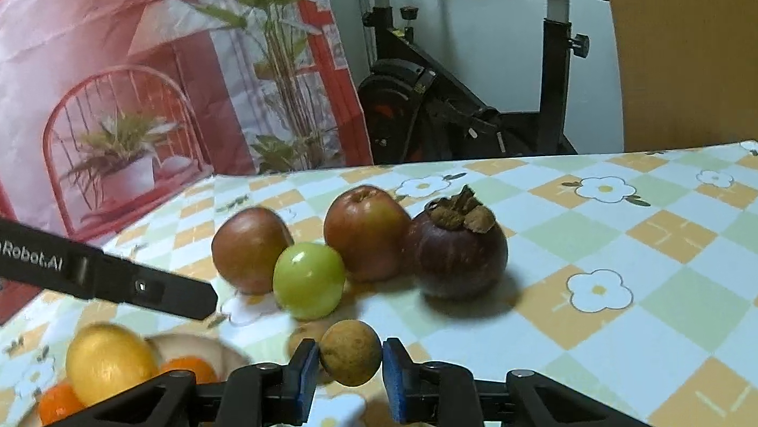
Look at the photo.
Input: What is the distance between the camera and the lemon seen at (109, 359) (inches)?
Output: 7.0 inches
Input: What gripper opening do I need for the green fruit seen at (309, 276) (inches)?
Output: 1.6 inches
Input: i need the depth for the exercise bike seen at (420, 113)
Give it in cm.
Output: 110.6 centimeters
